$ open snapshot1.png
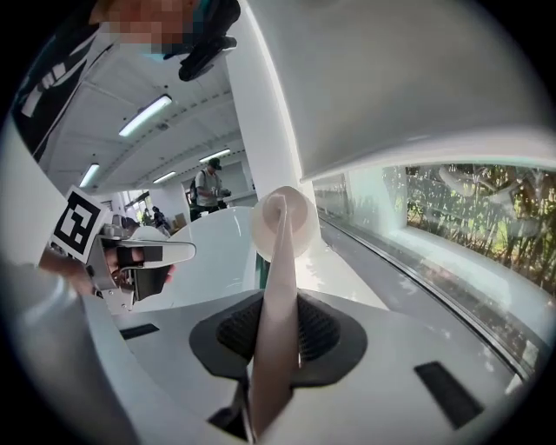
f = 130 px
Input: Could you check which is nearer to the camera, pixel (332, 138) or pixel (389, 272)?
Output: pixel (332, 138)
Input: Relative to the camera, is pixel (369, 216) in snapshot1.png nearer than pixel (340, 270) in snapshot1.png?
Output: no
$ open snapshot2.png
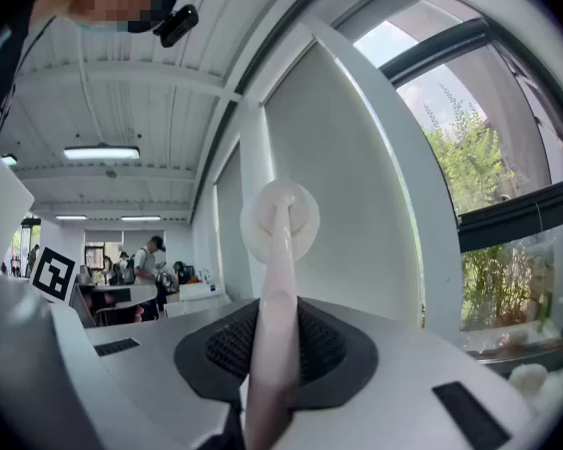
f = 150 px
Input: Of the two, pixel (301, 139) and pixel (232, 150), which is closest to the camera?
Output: pixel (301, 139)
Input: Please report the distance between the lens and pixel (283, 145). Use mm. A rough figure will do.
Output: approx. 1124 mm
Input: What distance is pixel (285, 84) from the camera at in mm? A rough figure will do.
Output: approx. 1065 mm
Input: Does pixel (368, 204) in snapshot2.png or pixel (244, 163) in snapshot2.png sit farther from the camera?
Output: pixel (244, 163) in snapshot2.png
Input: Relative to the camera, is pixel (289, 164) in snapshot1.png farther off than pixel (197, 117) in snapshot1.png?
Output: no
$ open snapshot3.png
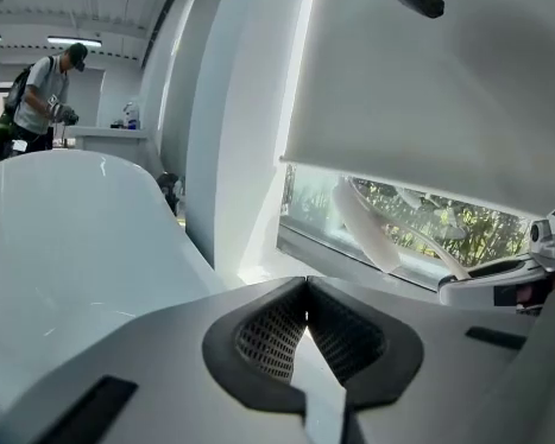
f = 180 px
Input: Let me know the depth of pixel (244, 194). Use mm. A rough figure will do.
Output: approx. 427 mm
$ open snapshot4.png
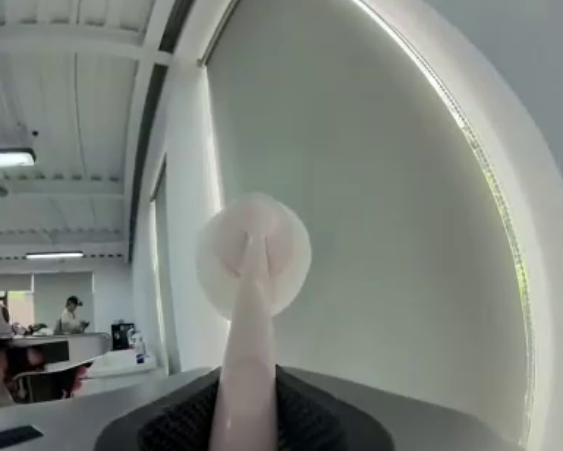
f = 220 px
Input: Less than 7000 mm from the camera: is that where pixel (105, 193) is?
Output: yes
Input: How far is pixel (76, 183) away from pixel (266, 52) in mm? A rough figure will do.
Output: approx. 3308 mm
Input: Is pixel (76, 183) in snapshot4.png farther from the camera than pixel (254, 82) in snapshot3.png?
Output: yes
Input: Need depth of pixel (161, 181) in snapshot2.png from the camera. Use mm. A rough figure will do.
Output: approx. 3119 mm
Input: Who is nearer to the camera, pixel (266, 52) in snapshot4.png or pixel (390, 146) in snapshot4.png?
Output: pixel (390, 146) in snapshot4.png
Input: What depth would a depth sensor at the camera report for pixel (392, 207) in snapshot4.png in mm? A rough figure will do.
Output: approx. 411 mm
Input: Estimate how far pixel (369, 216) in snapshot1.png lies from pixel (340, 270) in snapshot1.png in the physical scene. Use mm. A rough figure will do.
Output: approx. 337 mm
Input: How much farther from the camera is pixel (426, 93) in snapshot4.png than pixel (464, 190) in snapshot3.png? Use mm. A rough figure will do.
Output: 173 mm
